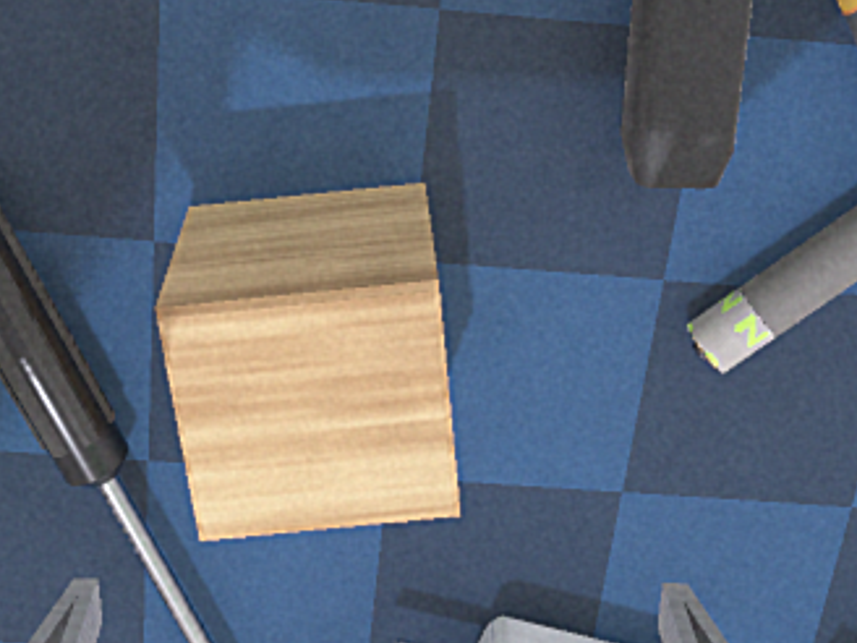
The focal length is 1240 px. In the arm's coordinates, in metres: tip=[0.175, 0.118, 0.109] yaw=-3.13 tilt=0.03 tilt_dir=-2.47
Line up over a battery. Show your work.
Battery: at (811, 275)
Spot straight below the gripper: (376, 452)
Offset right in the picture ≈ 0.075 m
Offset up in the picture ≈ 0.014 m
Picture right, in the arm's axes = (cos(yaw), sin(yaw)) = (cos(-3.13), sin(-3.13)) = (-1.000, -0.012)
Picture up, in the arm's axes = (-sin(yaw), cos(yaw)) = (0.012, -1.000)
Move = offset right * picture right + offset up * picture up = 0.075 * (-1.000, -0.012) + 0.014 * (0.012, -1.000) = (-0.075, -0.015) m
New position = tip + move = (0.175, 0.118) + (-0.075, -0.015) = (0.100, 0.103) m
Distance to move = sqrt((-0.075)^2 + (-0.015)^2) = 0.076 m
Lined up before moving (within 0.02 m)? 0.076 >= 0.02, so no
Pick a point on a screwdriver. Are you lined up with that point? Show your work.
Screwdriver: at (45, 372)
Spot straight below the gripper: (376, 452)
Offset right in the picture ≈ -0.056 m
Offset up in the picture ≈ -0.002 m
Picture right, in the arm's axes = (cos(yaw), sin(yaw)) = (cos(-3.13), sin(-3.13)) = (-1.000, -0.012)
Picture up, in the arm's axes = (-sin(yaw), cos(yaw)) = (0.012, -1.000)
Move = offset right * picture right + offset up * picture up = -0.056 * (-1.000, -0.012) + (-0.002) * (0.012, -1.000) = (0.056, 0.003) m
New position = tip + move = (0.175, 0.118) + (0.056, 0.003) = (0.231, 0.121) m
Distance to move = sqrt(0.056^2 + 0.003^2) = 0.056 m
Lined up (within 0.02 m)? 0.056 >= 0.02, so no
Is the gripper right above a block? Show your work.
Block: at (309, 362)
Spot straight below the gripper: (376, 452)
Offset right in the picture ≈ -0.010 m
Offset up in the picture ≈ 0.015 m
Picture right, in the arm's axes = (cos(yaw), sin(yaw)) = (cos(-3.13), sin(-3.13)) = (-1.000, -0.012)
Picture up, in the arm's axes = (-sin(yaw), cos(yaw)) = (0.012, -1.000)
Move = offset right * picture right + offset up * picture up = -0.010 * (-1.000, -0.012) + 0.015 * (0.012, -1.000) = (0.010, -0.015) m
New position = tip + move = (0.175, 0.118) + (0.010, -0.015) = (0.185, 0.103) m
Distance to move = sqrt(0.010^2 + (-0.015)^2) = 0.018 m
Lined up (within 0.02 m)? 0.018 < 0.02, so yes
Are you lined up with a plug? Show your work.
Plug: at (688, 43)
Spot straight below the gripper: (376, 452)
Offset right in the picture ≈ 0.049 m
Offset up in the picture ≈ 0.055 m
Picture right, in the arm's axes = (cos(yaw), sin(yaw)) = (cos(-3.13), sin(-3.13)) = (-1.000, -0.012)
Picture up, in the arm's axes = (-sin(yaw), cos(yaw)) = (0.012, -1.000)
Move = offset right * picture right + offset up * picture up = 0.049 * (-1.000, -0.012) + 0.055 * (0.012, -1.000) = (-0.048, -0.056) m
New position = tip + move = (0.175, 0.118) + (-0.048, -0.056) = (0.127, 0.062) m
Distance to move = sqrt((-0.048)^2 + (-0.056)^2) = 0.074 m
Lined up (within 0.02 m)? 0.074 >= 0.02, so no
